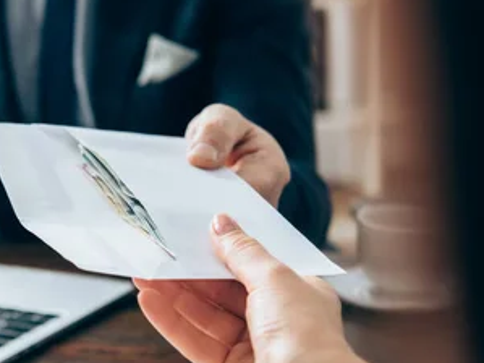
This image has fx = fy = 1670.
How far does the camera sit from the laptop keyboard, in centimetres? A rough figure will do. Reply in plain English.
Around 132 centimetres.
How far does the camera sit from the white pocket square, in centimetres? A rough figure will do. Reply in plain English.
Around 177 centimetres.
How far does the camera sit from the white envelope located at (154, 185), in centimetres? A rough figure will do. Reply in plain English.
Around 116 centimetres.
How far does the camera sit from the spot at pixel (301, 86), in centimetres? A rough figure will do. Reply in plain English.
Around 167 centimetres.
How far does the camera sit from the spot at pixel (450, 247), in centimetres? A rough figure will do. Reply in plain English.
Around 74 centimetres.
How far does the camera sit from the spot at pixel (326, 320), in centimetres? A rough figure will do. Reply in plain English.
Around 99 centimetres.
